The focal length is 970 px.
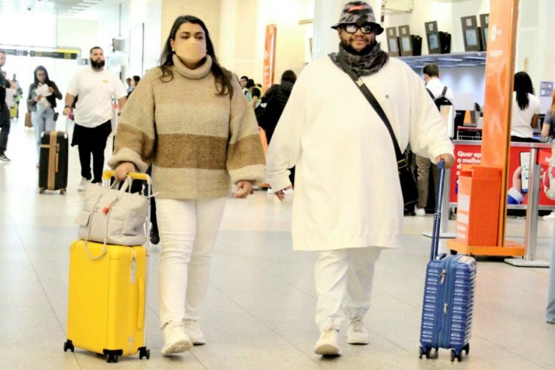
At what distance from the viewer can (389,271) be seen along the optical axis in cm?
696

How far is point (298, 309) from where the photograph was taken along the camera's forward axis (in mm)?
5441

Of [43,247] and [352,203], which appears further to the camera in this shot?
[43,247]

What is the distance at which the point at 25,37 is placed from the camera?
4379cm

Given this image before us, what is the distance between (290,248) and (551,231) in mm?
3443

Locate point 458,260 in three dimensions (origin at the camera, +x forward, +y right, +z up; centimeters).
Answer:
(439, 82, -34)

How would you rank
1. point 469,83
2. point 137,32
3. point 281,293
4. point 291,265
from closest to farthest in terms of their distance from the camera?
point 281,293
point 291,265
point 469,83
point 137,32

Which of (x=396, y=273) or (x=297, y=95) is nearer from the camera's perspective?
(x=297, y=95)

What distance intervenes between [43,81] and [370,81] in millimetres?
11775

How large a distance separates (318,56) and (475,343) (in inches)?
318

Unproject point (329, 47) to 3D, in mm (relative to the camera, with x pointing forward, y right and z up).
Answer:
(12366, 661, 1749)

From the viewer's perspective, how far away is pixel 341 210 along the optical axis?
4313 millimetres

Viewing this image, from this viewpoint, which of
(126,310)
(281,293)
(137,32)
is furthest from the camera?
(137,32)

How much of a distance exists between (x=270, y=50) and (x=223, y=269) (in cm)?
2111

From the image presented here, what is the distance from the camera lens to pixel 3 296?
5.44 metres

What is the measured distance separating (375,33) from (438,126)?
1.73 ft

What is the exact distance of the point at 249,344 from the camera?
456cm

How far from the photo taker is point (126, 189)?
4.46 meters

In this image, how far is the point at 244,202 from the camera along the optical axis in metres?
11.6

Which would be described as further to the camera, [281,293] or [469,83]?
[469,83]

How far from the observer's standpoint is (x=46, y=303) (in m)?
5.30

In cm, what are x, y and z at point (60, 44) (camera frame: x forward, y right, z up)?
(4477, -998, 645)

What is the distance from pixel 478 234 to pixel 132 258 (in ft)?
13.8
